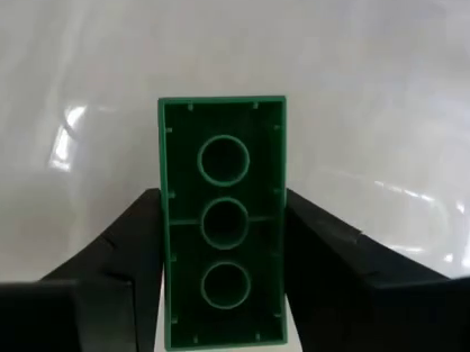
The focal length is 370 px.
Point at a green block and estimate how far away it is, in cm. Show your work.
Position in the image: (223, 238)
Edge pixels: (165, 223), (282, 221)
Apparent size = √((282 − 165)² + (223 − 221)²) = 117 px
True size ≈ 3.0 cm
Depth = focal length × true size / apparent size = 370 × 3.0 / 117 = 9.5 cm
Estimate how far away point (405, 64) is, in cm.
15.4
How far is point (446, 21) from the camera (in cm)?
15.7
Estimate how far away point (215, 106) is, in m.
0.090
